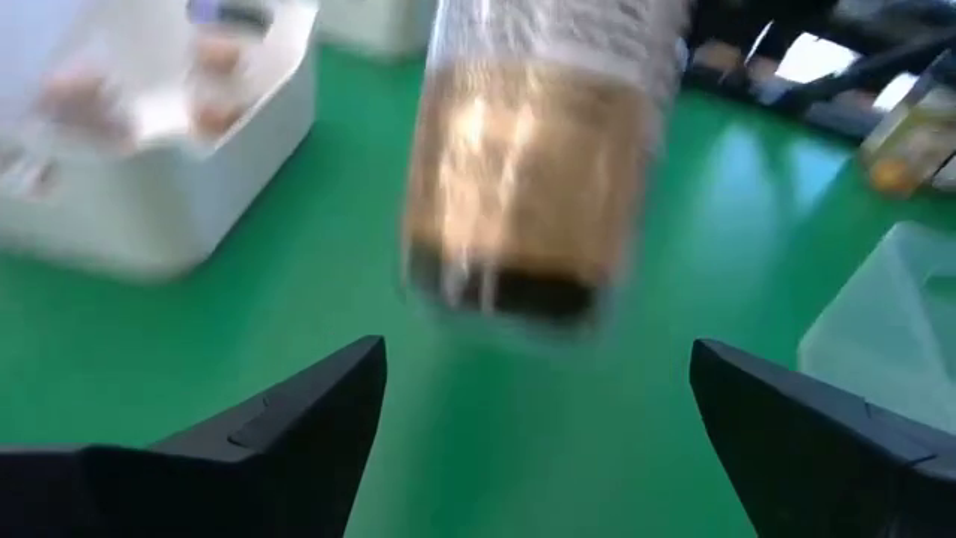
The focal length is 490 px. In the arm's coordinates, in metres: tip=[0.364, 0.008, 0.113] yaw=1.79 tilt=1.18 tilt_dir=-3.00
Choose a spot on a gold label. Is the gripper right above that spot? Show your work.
Gold label: pixel (526, 181)
Where the gripper would land: (527, 358)
Error right in the image ≈ -0.008 m
Error up in the image ≈ 0.014 m
Image right, in the arm's axes = (cos(yaw), sin(yaw)) = (cos(1.79), sin(1.79)) = (-0.217, 0.976)
Image up, in the arm's axes = (-sin(yaw), cos(yaw)) = (-0.976, -0.217)
Move = error right × image right + error up × image up = -0.008 × (-0.217, 0.976) + 0.014 × (-0.976, -0.217) = (-0.012, -0.011) m
Target = tip + move = (0.364, 0.008) + (-0.012, -0.011) = (0.352, -0.003) m
Length of the move = √((-0.012)² + (-0.011)²) = 0.016 m
Lined up (within 0.02 m)? 0.016 < 0.02, so yes
